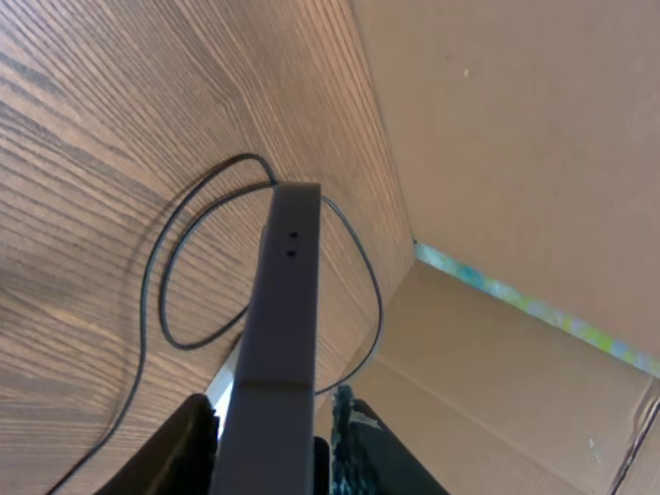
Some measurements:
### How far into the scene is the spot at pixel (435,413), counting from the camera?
Approx. 33.5 inches

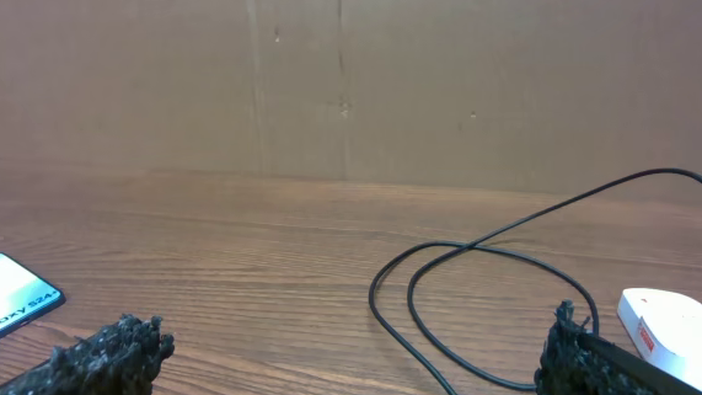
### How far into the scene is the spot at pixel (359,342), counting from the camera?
Approx. 13.4 inches

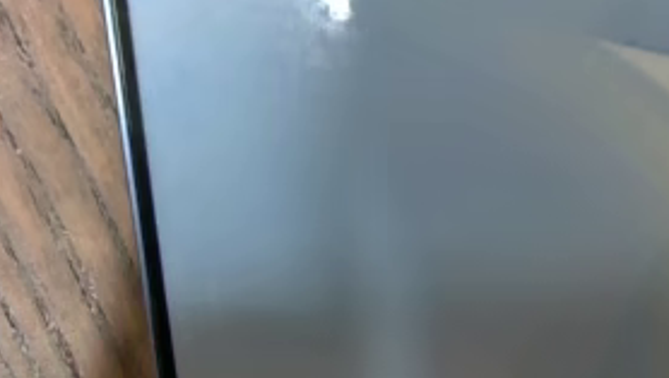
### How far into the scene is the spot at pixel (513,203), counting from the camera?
Approx. 3.0 inches

